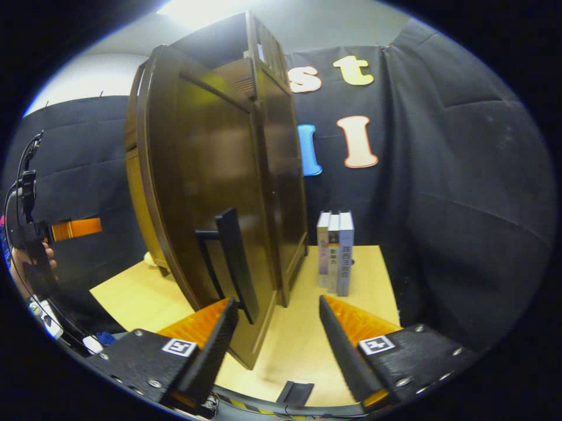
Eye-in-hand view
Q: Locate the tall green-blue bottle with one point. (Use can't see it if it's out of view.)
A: can't see it
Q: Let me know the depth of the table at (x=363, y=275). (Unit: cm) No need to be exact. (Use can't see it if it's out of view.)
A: 58 cm
